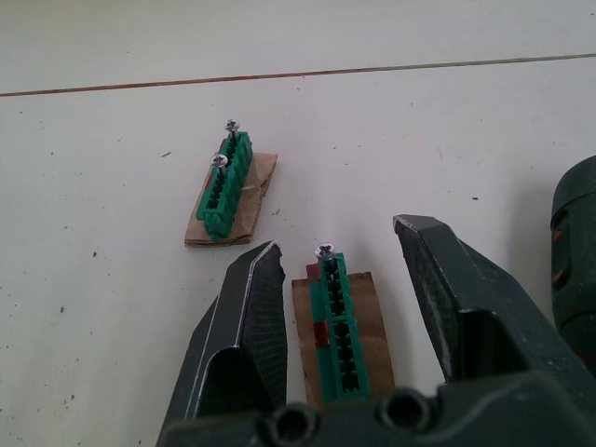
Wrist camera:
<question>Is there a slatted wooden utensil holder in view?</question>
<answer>nope</answer>
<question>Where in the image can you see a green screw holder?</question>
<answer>column 337, row 322</answer>
